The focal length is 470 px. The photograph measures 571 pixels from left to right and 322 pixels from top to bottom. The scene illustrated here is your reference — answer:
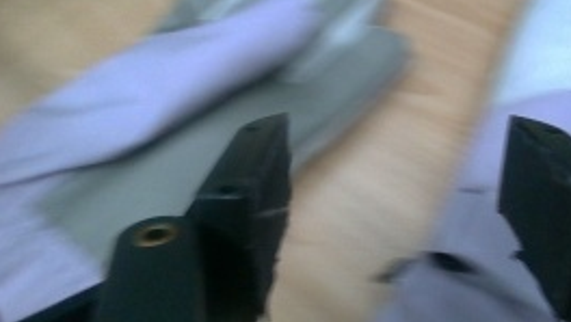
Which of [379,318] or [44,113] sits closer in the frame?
[379,318]

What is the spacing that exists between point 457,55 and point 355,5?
5.6cm

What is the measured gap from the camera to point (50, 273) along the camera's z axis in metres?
0.161

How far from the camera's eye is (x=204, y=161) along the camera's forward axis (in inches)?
6.89

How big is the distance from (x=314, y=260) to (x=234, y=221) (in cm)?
11.3

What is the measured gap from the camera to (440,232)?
0.148 m

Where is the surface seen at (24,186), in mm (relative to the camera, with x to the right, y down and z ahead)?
(-91, 9, 180)

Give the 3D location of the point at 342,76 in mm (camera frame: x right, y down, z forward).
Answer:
(25, -36, 199)

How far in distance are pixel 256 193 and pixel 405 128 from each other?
14.4cm

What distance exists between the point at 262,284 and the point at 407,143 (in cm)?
13.7

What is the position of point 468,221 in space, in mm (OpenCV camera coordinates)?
(57, 19, 143)

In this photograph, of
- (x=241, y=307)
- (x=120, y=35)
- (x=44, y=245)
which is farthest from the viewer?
(x=120, y=35)

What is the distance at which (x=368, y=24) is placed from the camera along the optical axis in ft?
0.714

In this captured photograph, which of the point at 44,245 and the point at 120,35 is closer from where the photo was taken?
the point at 44,245

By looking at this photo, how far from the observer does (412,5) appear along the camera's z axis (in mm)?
246

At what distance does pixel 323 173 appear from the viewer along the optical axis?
0.655 ft

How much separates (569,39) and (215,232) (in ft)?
0.550

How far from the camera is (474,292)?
5.29 inches

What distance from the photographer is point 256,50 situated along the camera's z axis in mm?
173

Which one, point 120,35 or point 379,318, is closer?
point 379,318

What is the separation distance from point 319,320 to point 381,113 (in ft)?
0.309

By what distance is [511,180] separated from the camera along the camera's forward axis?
3.48 inches

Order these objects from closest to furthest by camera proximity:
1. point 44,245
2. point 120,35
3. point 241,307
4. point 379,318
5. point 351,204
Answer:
1. point 241,307
2. point 379,318
3. point 44,245
4. point 351,204
5. point 120,35
